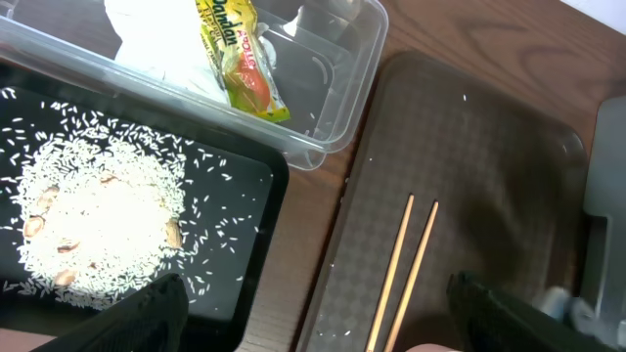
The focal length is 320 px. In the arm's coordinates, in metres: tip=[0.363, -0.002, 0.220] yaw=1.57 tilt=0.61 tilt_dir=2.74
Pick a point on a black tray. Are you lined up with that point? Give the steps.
Black tray: pixel (264, 243)
Spot straight below the gripper: (254, 232)
Offset right in the image ≈ 0.009 m
Offset up in the image ≈ -0.011 m
Image right, in the arm's axes = (cos(yaw), sin(yaw)) = (cos(1.57), sin(1.57)) = (0.001, 1.000)
Image up, in the arm's axes = (-sin(yaw), cos(yaw)) = (-1.000, 0.001)
Move = offset right × image right + offset up × image up = 0.009 × (0.001, 1.000) + (-0.011) × (-1.000, 0.001) = (0.011, 0.009) m
Goal = tip + move = (0.363, -0.002) + (0.011, 0.009) = (0.374, 0.007) m
Length of the move = √(0.011² + 0.009²) = 0.014 m
Lined up (within 0.02 m)? 0.014 < 0.02, so yes
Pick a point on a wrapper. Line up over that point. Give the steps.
Wrapper: pixel (240, 64)
Spot straight below the gripper: (254, 232)
Offset right in the image ≈ -0.020 m
Offset up in the image ≈ 0.152 m
Image right, in the arm's axes = (cos(yaw), sin(yaw)) = (cos(1.57), sin(1.57)) = (0.001, 1.000)
Image up, in the arm's axes = (-sin(yaw), cos(yaw)) = (-1.000, 0.001)
Move = offset right × image right + offset up × image up = -0.020 × (0.001, 1.000) + 0.152 × (-1.000, 0.001) = (-0.152, -0.020) m
Goal = tip + move = (0.363, -0.002) + (-0.152, -0.020) = (0.211, -0.022) m
Length of the move = √((-0.152)² + (-0.020)²) = 0.153 m
Already lined up (within 0.02 m)? 0.153 ≥ 0.02, so no
